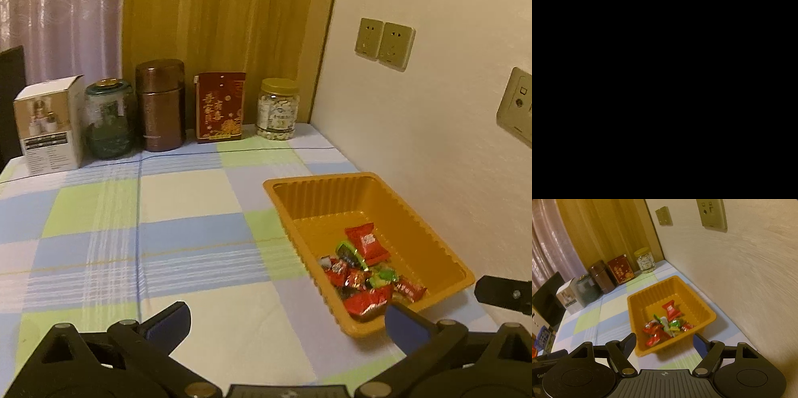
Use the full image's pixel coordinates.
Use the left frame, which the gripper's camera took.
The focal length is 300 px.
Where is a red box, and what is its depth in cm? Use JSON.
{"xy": [221, 107], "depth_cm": 60.1}
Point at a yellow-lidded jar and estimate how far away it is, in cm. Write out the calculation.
Location: (277, 109)
Endpoints: (257, 106), (298, 111)
Apparent size = sqrt((298 - 257)^2 + (111 - 106)^2) = 41 px
Real size ≈ 9.5 cm
Distance from the camera = focal length * real size / apparent size = 300 * 9.5 / 41 = 69.5 cm
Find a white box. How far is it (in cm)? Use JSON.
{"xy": [50, 125], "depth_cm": 42.5}
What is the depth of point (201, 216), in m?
0.461
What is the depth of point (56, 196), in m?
0.441
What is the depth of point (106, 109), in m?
0.486
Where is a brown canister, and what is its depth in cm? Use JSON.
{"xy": [160, 105], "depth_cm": 53.9}
